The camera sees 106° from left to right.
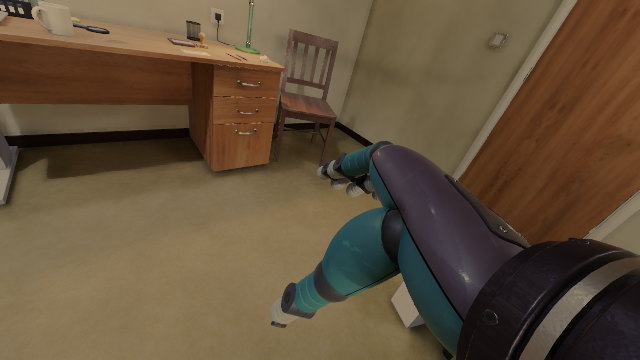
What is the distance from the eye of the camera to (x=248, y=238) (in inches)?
49.59

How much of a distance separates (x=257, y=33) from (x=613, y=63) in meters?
2.194

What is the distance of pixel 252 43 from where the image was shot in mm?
1873

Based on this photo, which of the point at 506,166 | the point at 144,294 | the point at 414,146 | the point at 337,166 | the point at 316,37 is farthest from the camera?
the point at 414,146

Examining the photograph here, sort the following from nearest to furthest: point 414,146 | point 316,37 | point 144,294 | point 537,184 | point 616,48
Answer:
1. point 144,294
2. point 616,48
3. point 537,184
4. point 316,37
5. point 414,146

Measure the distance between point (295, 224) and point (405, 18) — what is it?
2.015 meters

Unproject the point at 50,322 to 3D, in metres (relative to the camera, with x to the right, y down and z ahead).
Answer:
(-0.879, 0.465, 0.788)

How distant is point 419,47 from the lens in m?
2.064

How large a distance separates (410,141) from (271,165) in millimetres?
1318

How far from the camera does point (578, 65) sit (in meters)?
1.401

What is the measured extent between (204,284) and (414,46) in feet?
7.633

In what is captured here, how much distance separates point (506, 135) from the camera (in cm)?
171.8

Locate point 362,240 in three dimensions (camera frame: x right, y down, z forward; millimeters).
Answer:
(17, 24, 98)

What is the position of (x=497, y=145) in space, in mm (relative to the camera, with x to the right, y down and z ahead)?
(1299, -253, 1769)

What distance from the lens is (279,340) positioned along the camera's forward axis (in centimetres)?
90.2

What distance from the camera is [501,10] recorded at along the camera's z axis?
1.615m

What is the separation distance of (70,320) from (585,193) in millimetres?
2568

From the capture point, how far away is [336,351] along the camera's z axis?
36.08 inches

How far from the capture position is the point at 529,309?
51mm

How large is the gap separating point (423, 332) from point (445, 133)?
1.556 metres

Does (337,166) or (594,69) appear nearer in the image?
(337,166)

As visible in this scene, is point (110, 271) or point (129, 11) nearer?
point (110, 271)

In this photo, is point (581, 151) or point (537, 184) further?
point (537, 184)
